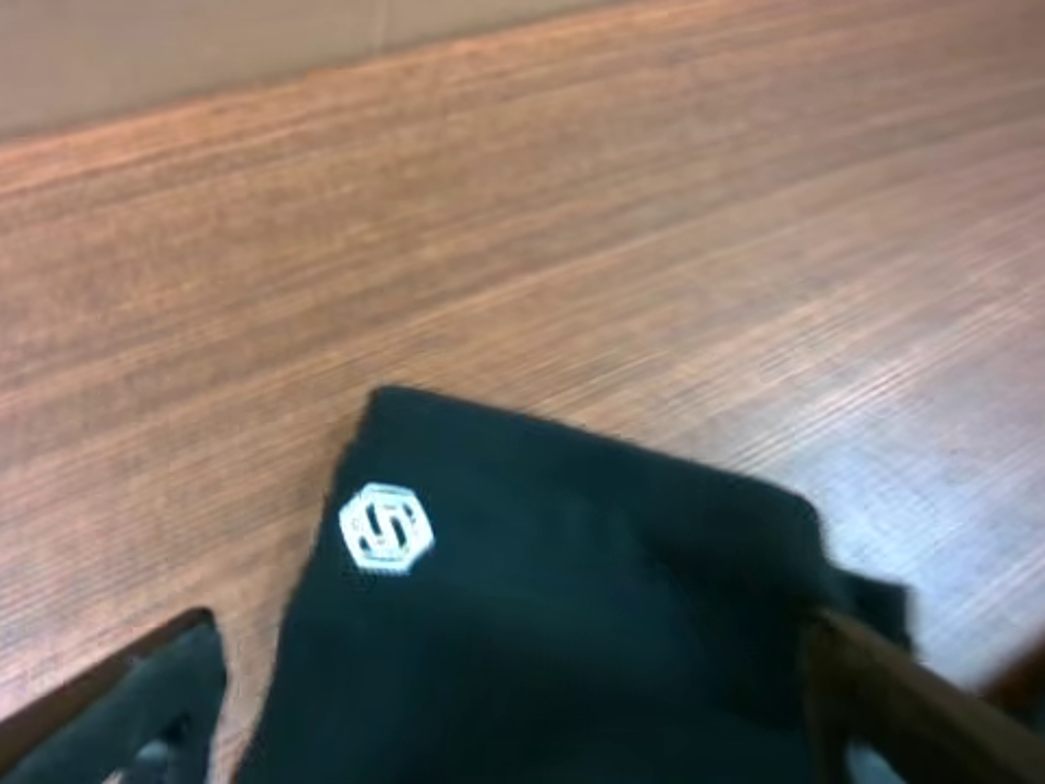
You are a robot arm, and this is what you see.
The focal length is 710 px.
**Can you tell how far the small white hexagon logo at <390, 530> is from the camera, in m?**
Looks like 0.156 m.

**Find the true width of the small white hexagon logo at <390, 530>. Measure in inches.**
Somewhere near 0.7 in.

